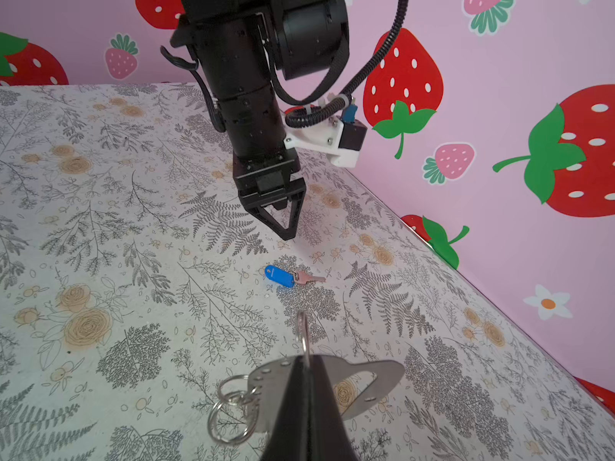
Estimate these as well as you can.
> Compute the norm of the vector from point (569, 93) to point (24, 438).
1. 70.6 centimetres 2. 127.5 centimetres
1
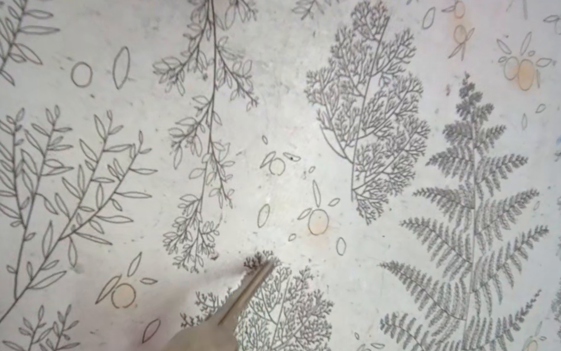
> Compute the norm of the vector from point (408, 349) to point (174, 72).
1. 14.1 centimetres 2. 7.6 centimetres
1
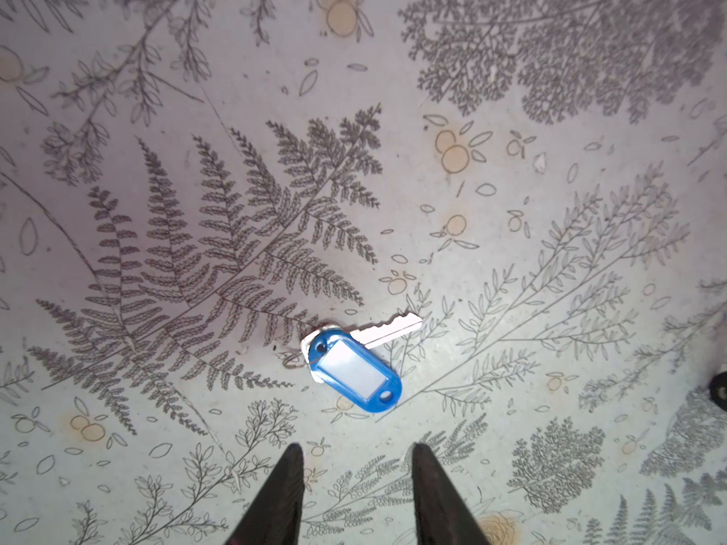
> Compute the norm of the vector from point (320, 130) to point (718, 253).
1. 11.0 centimetres 2. 19.9 centimetres
2
